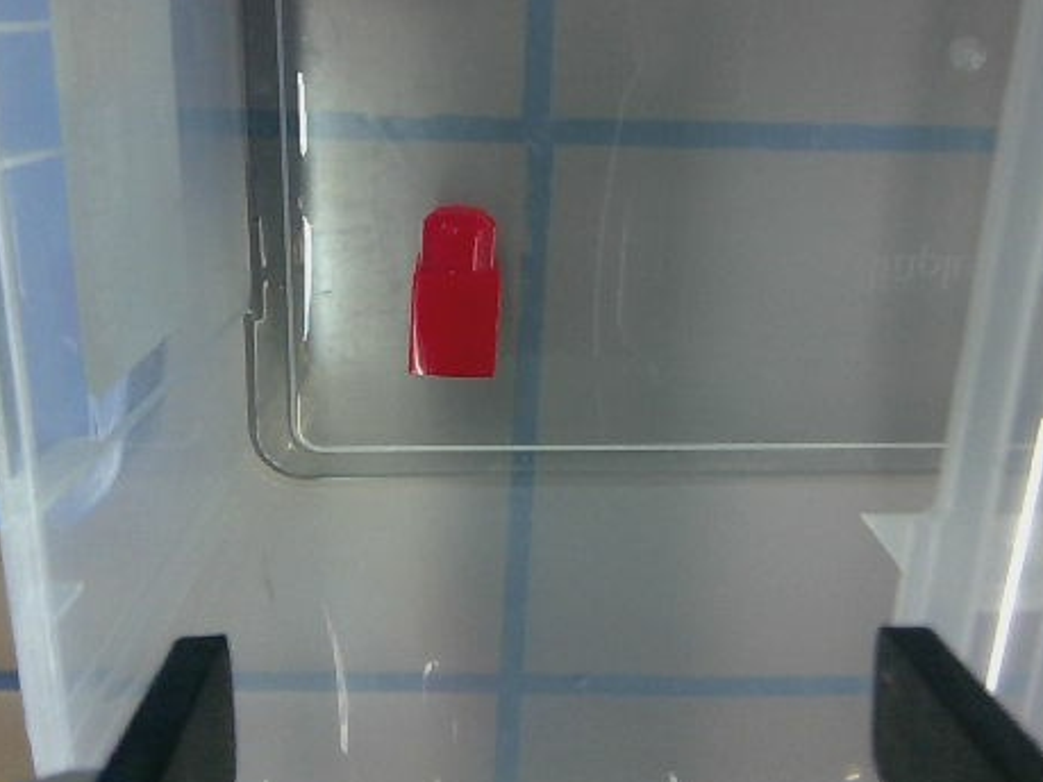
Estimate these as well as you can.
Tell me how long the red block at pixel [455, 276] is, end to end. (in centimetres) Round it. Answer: It measures roughly 6 cm.
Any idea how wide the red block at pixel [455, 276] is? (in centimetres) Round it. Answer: 3 cm
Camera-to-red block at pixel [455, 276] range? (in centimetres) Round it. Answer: It's about 36 cm away.
